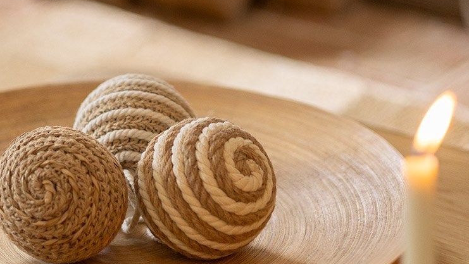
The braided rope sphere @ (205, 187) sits 0.900 metres from the camera.
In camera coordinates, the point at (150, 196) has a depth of 0.913 metres.
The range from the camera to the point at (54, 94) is 1.080 metres.
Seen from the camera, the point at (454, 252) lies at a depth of 0.964 metres.
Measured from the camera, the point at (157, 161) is 0.913 metres away.
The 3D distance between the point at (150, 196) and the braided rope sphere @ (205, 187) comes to 0.037 metres.
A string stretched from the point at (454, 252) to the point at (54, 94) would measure 0.310 metres.
